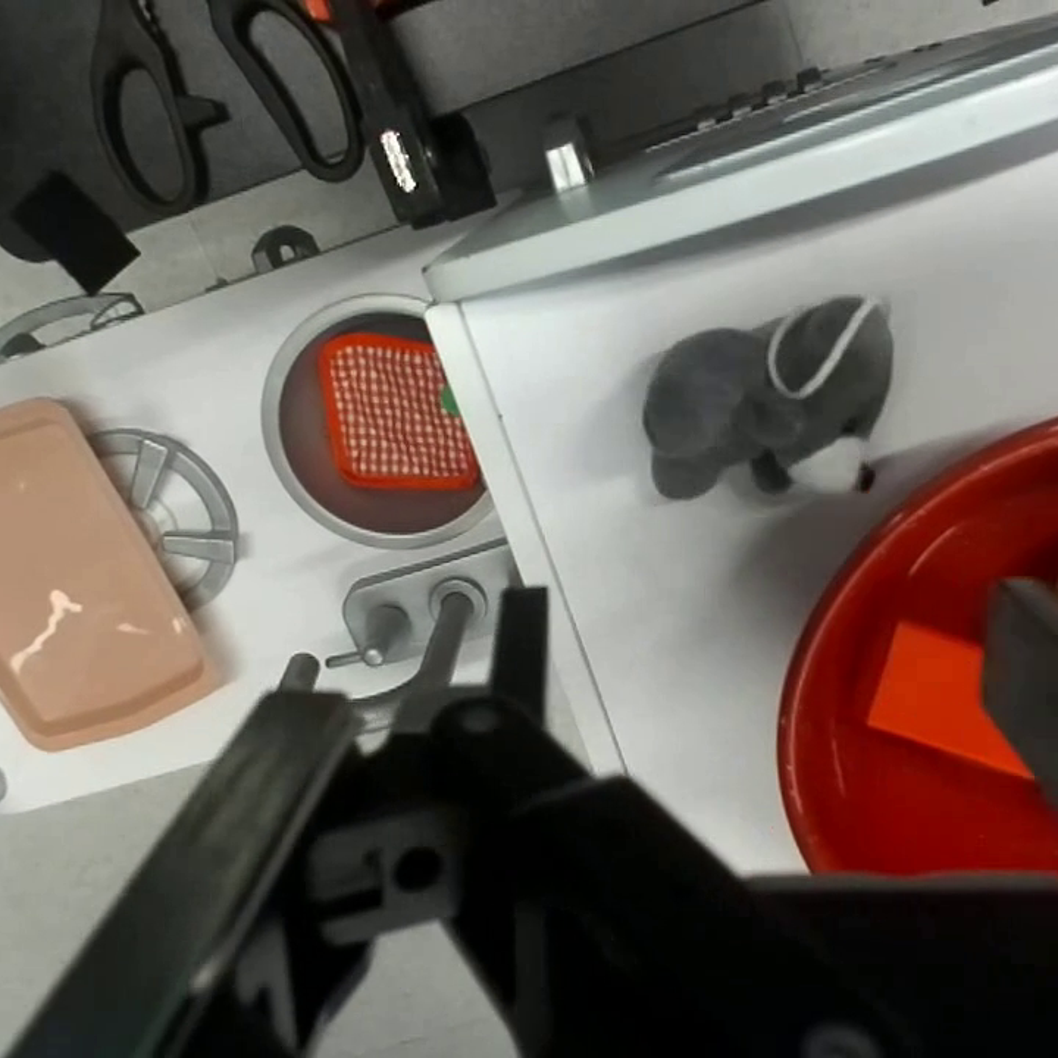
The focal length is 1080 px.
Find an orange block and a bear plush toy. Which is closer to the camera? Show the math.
Orange block: pixel (930, 710), depth ≈ 28.7 cm
Bear plush toy: pixel (767, 394), depth ≈ 25.5 cm
Depths: 25.5 < 28.7
Closer: bear plush toy
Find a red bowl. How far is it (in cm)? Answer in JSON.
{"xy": [898, 810], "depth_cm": 30.3}
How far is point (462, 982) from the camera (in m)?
0.102
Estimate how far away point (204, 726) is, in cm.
75.6
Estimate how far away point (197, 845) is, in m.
0.100
